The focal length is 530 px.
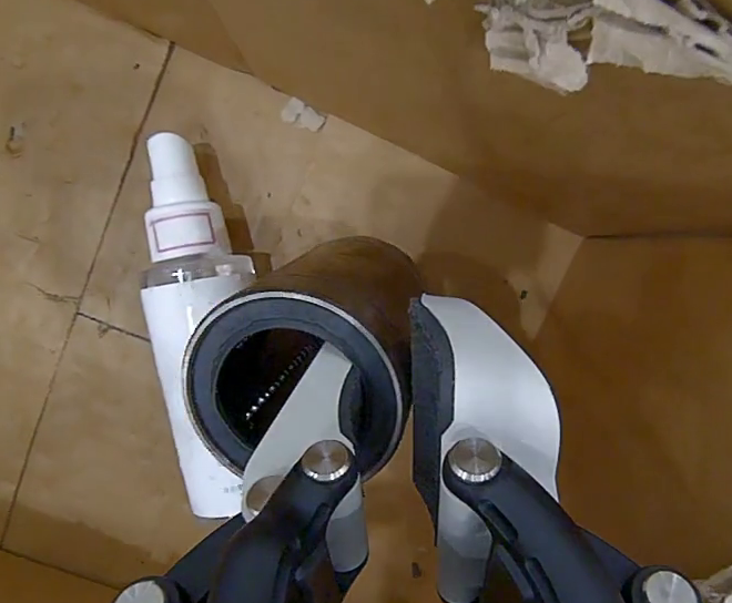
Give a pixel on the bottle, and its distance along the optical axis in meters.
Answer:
[174,280], 0.186 meters

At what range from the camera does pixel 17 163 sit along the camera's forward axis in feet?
0.718

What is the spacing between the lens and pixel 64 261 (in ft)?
0.733

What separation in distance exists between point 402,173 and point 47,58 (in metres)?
0.136

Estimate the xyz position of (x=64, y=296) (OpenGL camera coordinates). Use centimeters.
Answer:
(-11.7, 0.2, -22.5)

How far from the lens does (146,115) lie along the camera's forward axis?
21.5cm

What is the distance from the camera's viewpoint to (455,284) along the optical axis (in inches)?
8.66

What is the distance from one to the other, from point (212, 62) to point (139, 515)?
186 mm

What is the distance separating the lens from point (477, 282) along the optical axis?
0.219 m

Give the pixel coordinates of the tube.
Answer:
(345, 272)

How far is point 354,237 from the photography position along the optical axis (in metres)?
0.212

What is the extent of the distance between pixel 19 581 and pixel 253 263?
0.523 feet

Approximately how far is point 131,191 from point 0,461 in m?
0.123

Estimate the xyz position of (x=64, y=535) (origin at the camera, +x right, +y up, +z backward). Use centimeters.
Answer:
(-12.7, -9.9, -23.8)

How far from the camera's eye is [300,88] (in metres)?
0.192

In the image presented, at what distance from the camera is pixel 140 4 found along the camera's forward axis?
6.99 inches
